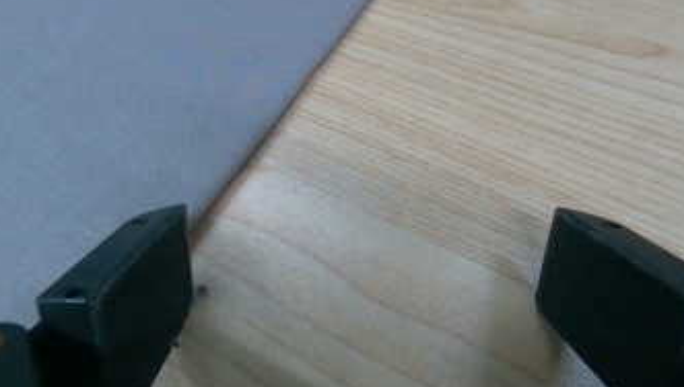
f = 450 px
The point at (439, 25) sits 14.8 cm from the camera.
Along the camera's viewing axis, the point at (215, 357) is 9.4 cm out.
Between the point at (48, 17) and the point at (357, 188), the one that comes first in depth is the point at (357, 188).
